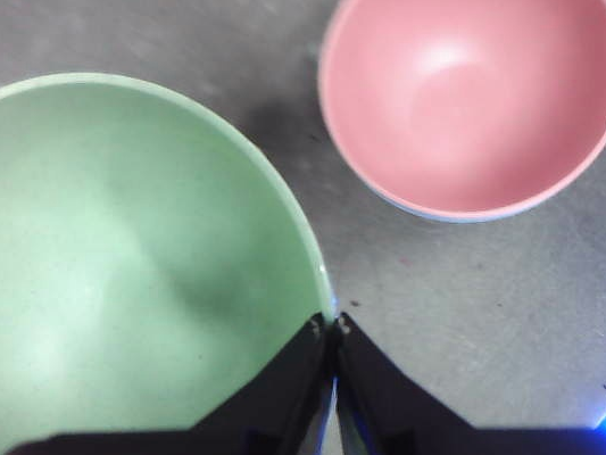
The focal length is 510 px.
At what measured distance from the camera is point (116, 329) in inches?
7.46

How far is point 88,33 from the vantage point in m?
0.461

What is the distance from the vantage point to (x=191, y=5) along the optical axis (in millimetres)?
435

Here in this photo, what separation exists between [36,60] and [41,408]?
0.389m

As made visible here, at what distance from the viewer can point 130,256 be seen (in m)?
0.188

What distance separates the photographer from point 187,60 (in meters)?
0.427

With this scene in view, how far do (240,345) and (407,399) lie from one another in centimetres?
10.3

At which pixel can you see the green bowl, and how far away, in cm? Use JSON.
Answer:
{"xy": [117, 281], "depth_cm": 18.9}

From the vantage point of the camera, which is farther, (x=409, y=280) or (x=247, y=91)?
(x=247, y=91)

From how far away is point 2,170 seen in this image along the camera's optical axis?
0.164m

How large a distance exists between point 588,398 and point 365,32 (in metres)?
0.255

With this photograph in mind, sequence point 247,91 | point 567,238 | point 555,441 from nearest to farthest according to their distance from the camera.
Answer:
point 555,441, point 567,238, point 247,91

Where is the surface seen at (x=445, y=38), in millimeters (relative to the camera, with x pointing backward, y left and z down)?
(-337, -94, -125)

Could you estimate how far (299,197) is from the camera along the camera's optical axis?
1.231 feet

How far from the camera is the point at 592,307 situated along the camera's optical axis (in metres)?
0.310

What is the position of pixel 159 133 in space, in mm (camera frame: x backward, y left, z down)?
(-161, 44, -29)

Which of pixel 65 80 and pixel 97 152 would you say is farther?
pixel 97 152

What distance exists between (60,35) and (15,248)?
361 mm
